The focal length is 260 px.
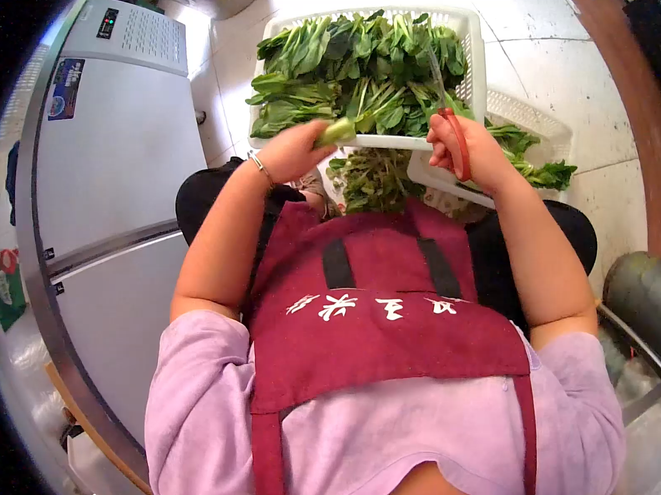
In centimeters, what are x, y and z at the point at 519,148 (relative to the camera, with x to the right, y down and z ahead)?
(52.2, -29.5, 54.6)

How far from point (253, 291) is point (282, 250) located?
0.391 feet

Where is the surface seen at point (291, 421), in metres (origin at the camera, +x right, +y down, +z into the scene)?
(-0.029, 0.109, 0.134)

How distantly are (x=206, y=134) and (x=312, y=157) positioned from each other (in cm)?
86.8

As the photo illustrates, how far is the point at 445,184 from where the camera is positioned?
1.964 feet

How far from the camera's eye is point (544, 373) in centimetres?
14.1

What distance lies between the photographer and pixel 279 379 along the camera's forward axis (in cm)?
15.8

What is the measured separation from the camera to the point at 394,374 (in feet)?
0.495

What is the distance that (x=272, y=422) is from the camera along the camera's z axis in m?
0.133

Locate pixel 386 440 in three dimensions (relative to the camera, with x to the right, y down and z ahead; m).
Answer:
(0.032, 0.130, 0.134)

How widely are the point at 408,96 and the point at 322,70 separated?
0.177 meters

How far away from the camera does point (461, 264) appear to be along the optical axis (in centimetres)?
35.2

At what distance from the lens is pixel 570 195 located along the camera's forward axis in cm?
55.7

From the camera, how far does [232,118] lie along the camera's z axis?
840 mm

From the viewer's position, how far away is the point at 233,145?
0.872m
